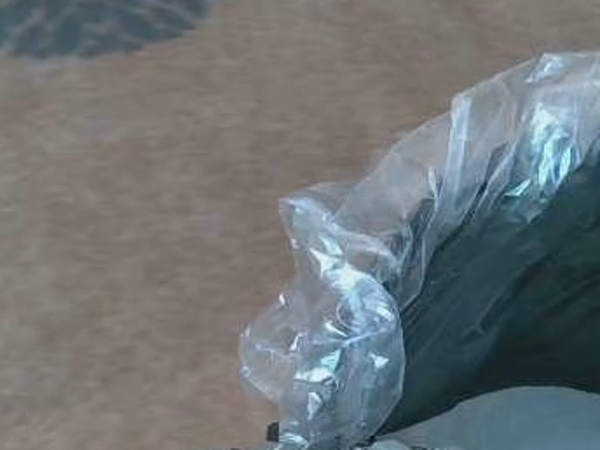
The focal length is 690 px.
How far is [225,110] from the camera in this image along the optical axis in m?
0.631

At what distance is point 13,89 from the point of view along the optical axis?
60.5cm

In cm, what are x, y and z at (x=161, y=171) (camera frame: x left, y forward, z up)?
(11.6, 57.7, 4.4)

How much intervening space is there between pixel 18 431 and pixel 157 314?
123 mm

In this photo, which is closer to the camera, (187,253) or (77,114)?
(187,253)

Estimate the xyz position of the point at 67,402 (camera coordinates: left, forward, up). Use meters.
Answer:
(0.156, 0.448, -0.119)

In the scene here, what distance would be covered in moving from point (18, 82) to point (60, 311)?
0.238m

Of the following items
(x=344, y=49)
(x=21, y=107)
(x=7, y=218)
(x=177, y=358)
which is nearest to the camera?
(x=177, y=358)

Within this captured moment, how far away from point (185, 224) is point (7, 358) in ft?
0.551

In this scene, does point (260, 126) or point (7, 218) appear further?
point (260, 126)

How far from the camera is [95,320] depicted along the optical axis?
488 millimetres

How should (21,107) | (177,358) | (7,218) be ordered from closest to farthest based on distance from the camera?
(177,358)
(7,218)
(21,107)

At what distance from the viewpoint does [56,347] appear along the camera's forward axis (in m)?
0.470

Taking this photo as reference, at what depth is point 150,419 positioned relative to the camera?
1.480 ft

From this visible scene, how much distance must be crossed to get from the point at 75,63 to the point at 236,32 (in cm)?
16.0

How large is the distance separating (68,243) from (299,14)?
1.161 ft

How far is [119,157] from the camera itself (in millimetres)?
578

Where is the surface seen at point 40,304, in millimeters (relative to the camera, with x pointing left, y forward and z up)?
(187, 488, -58)

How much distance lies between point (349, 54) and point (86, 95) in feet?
0.852

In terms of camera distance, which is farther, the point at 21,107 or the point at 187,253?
the point at 21,107

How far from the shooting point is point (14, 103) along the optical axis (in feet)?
1.953

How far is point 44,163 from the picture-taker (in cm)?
56.4

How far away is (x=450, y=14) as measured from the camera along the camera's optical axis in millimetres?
768
